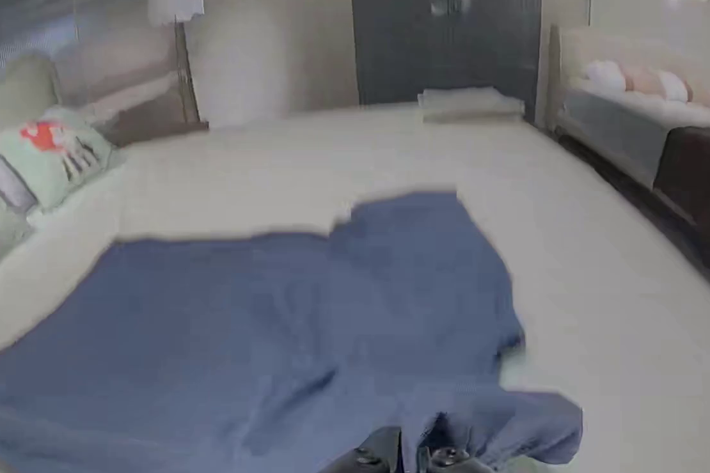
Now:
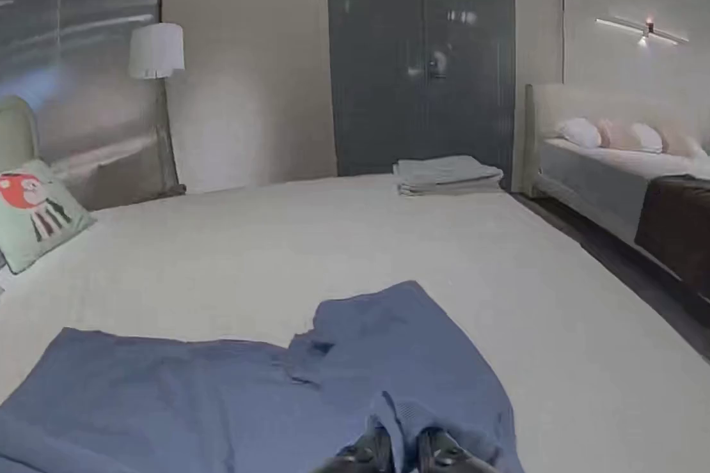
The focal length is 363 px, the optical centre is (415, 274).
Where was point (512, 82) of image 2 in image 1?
[537, 23]
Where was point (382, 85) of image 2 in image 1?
[405, 22]
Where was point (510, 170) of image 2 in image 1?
[533, 107]
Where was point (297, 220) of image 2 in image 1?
[327, 145]
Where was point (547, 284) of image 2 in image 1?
[561, 204]
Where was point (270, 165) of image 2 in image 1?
[293, 100]
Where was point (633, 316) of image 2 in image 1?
[639, 236]
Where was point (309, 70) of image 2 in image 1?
[330, 7]
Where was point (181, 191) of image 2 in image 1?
[204, 126]
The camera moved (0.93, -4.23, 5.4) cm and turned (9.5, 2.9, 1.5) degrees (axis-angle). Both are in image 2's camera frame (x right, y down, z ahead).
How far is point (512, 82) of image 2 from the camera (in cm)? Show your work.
Match in image 1: (537, 23)
Lens distortion: too large to triangulate
Estimated depth ~ 258.9 cm
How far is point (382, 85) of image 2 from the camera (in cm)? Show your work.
Match in image 1: (405, 22)
Lens distortion: too large to triangulate
Estimated depth ~ 250.2 cm
